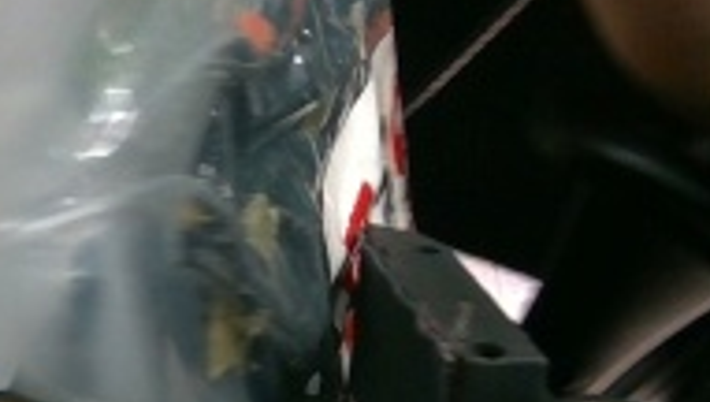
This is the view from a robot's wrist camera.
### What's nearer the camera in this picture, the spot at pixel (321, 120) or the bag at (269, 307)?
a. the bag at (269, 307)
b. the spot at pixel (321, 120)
a. the bag at (269, 307)

